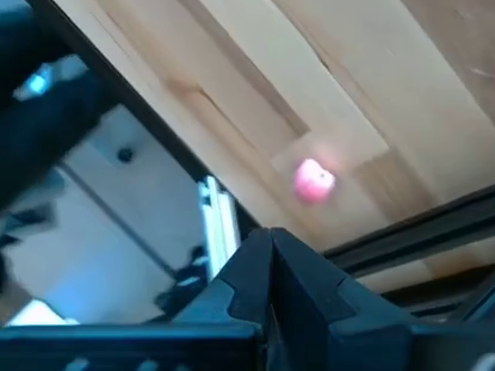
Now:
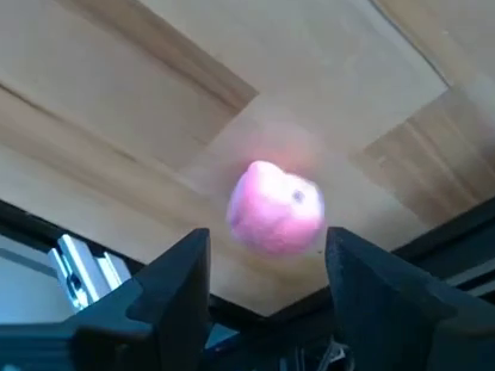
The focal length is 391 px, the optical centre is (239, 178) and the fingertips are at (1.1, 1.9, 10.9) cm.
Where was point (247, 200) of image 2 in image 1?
[297, 175]
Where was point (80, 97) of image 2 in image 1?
[241, 115]
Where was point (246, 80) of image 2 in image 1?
[307, 123]
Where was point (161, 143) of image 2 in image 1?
[267, 142]
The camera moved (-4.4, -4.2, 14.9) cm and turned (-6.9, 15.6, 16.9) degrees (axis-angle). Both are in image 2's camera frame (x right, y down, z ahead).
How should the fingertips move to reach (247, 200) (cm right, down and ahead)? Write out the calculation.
In image 1: (297, 175)
Lens distortion: small
Corrected for the turn = (297, 175) rotated by (6.9, -15.6, -16.9) degrees = (181, 127)
Shift in y = 127 − 200 = -73 px
Pixels from centre = 127 − 178 = -51 px
Depth = (focal length × move down − pixels from centre × move ahead) ÷ shift = (391 × (-4.2) − (-51) × 14.9) ÷ (-73) = (-1642.2 − (-759.9)) ÷ (-73) = -882.3 ÷ (-73) = 12.1 cm
Right of the camera = (x − centre x) × depth ÷ focal length = (247 − 239) × 12.1 ÷ 391 = 0.2 cm
Down from the camera = (y − centre y) × depth ÷ focal length = (200 − 178) × 12.1 ÷ 391 = 0.7 cm
From the fingertips = (right, down, depth) − fingertips = (0.2, 0.7, 12.1) − (1.1, 1.9, 10.9) = (-0.9, -1.2, 1.2) cm
Would the fingertips close on that exact spot? no
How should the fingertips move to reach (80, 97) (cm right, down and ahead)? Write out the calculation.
In image 1: (241, 115)
Lens distortion: small
Corrected for the turn = (241, 115) rotated by (6.9, -15.6, -16.9) degrees = (105, 81)
Shift in x = 105 − 80 = 25 px
Pixels from centre = 105 − 239 = -134 px
Depth = (focal length × move right − pixels from centre × move ahead) ÷ shift = (391 × (-4.4) − (-134) × 14.9) ÷ 25 = (-1720.4 − (-1996.6)) ÷ 25 = 276.2 ÷ 25 = 11.0 cm
Right of the camera = (x − centre x) × depth ÷ focal length = (80 − 239) × 11.0 ÷ 391 = -4.5 cm
Down from the camera = (y − centre y) × depth ÷ focal length = (97 − 178) × 11.0 ÷ 391 = -2.3 cm
From the fingertips = (right, down, depth) − fingertips = (-4.5, -2.3, 11.0) − (1.1, 1.9, 10.9) = (-5.6, -4.2, 0.1) cm
Would the fingertips close on that exact spot? no
